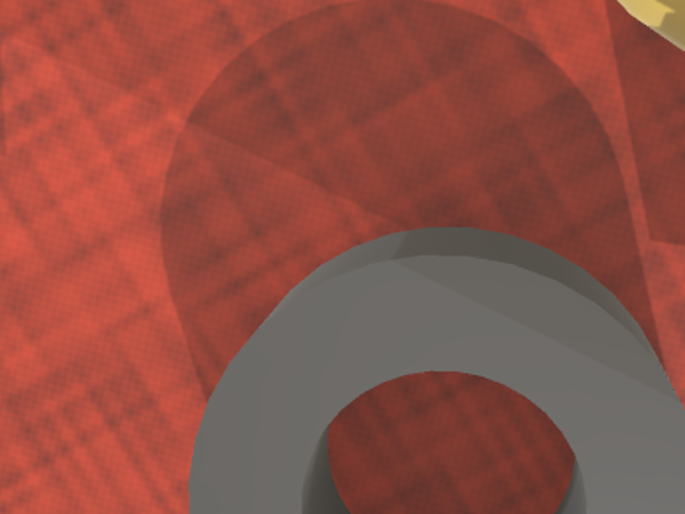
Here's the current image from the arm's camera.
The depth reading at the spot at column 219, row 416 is 12.5 cm.
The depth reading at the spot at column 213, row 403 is 12.5 cm.
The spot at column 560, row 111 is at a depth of 13.2 cm.
